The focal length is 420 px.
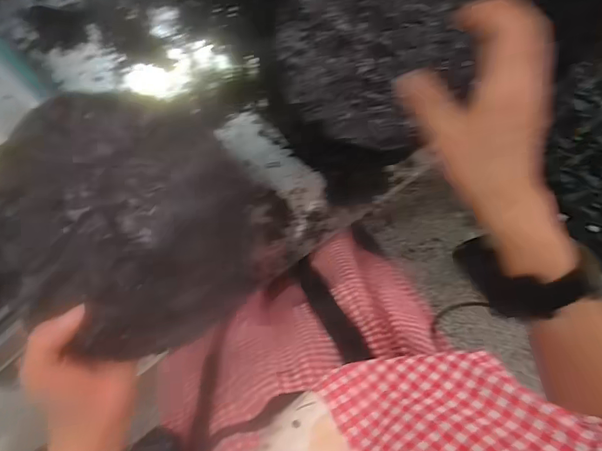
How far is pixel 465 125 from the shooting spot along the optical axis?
30.6 cm

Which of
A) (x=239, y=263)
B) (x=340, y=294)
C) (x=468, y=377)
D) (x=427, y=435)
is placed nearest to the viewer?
(x=427, y=435)

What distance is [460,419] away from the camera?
0.241 meters

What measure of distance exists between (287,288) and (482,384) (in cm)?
39.7

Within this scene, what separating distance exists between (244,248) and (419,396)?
36.4 centimetres

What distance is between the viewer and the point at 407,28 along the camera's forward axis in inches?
16.15

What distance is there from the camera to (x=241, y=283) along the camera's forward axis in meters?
0.592

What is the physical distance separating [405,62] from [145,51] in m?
0.332

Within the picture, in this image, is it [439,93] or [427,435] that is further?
[439,93]

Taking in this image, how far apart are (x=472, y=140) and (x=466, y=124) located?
1.2 centimetres

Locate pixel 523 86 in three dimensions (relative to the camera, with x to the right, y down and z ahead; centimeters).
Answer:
(15.0, -9.4, 29.8)

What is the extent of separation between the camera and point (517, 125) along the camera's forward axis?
305 mm

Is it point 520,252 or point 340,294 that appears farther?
point 340,294

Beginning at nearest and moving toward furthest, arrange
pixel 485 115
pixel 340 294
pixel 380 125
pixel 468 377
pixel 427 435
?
pixel 427 435
pixel 468 377
pixel 485 115
pixel 380 125
pixel 340 294

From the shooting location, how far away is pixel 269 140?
22.39 inches

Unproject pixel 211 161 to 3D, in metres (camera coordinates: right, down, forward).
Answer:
(-0.123, -0.087, 0.563)

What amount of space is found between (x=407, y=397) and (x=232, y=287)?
36.3 cm

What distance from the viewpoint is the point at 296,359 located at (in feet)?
1.286

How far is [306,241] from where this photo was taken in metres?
0.603

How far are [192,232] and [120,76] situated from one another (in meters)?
0.226

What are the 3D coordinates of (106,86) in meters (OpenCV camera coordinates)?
(-0.258, -0.184, 0.540)

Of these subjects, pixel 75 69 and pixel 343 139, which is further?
pixel 75 69

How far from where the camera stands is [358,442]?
256mm
